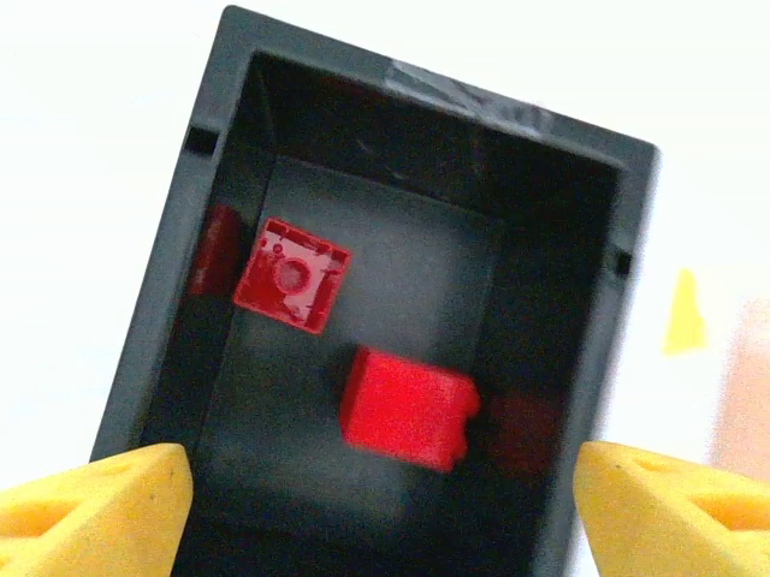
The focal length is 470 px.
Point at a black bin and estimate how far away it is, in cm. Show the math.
Position in the image: (163, 326)
Endpoints: (146, 274), (600, 408)
Apparent span = √((600 − 146)² + (408 − 274)²) = 473 px
Actual span ≈ 11.7 cm
Distance = focal length × actual span / apparent span = 470 × 11.7 / 473 = 11.6 cm
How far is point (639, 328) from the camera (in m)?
0.21
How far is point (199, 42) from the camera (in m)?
0.19
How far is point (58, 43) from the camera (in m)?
0.18
